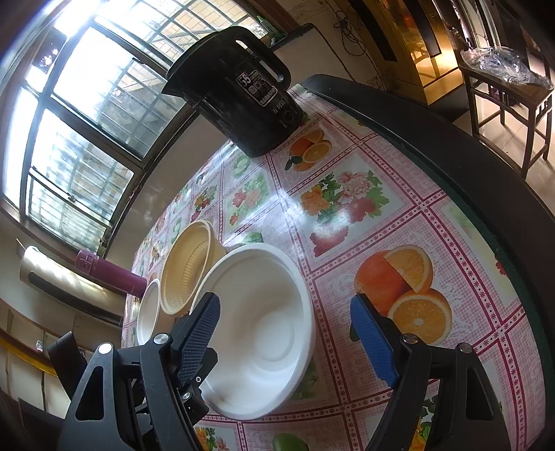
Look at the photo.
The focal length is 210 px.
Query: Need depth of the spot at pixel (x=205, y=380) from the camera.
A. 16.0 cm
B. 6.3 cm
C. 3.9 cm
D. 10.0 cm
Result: A.
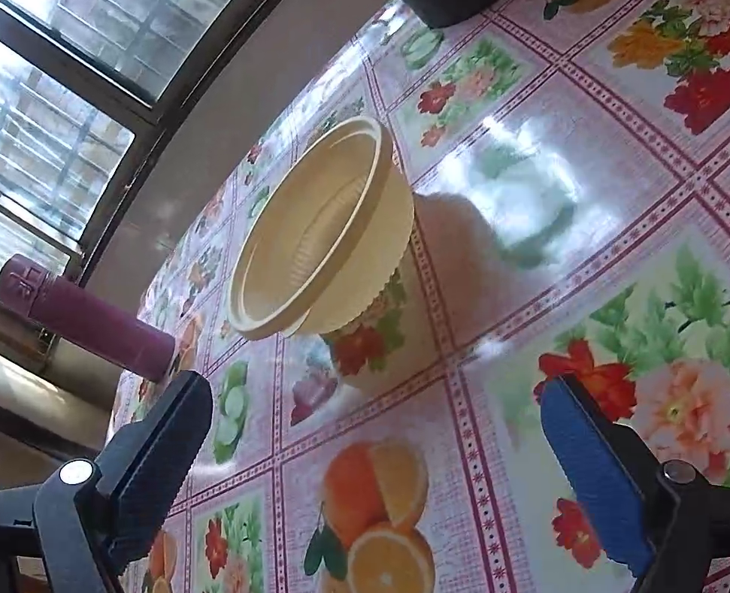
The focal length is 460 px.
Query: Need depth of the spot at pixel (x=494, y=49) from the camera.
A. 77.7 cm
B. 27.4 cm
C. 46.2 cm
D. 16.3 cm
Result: B.
